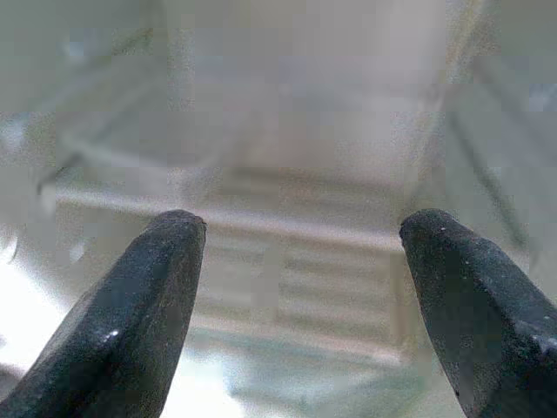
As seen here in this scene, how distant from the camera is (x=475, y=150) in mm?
339

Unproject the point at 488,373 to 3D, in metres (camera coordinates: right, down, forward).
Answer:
(0.038, 0.031, 0.063)

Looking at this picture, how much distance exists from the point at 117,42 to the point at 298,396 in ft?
1.528

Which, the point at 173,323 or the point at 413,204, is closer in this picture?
the point at 173,323

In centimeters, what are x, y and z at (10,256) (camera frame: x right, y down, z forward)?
(-19.8, 3.8, 25.8)

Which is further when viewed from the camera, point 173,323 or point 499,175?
point 499,175

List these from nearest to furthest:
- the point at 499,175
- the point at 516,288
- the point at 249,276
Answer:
1. the point at 516,288
2. the point at 499,175
3. the point at 249,276

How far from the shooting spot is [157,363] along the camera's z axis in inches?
2.62

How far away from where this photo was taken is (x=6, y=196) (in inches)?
9.76

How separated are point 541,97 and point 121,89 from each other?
0.369 metres

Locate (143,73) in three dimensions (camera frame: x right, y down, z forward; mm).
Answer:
(-149, -146, 386)

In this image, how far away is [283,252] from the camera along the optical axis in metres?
0.431

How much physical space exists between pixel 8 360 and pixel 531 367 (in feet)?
1.145

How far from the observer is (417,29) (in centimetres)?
35.9

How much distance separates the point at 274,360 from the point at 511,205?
0.865ft

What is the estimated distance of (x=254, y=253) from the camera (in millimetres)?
429

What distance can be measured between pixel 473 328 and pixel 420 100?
0.391 metres

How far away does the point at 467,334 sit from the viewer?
6.9 cm

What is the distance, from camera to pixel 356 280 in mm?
405

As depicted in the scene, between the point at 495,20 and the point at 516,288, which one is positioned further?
the point at 495,20

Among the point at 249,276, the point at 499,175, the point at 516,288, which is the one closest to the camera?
the point at 516,288

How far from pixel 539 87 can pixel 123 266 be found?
0.316 metres

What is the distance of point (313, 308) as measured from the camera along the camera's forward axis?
0.383m
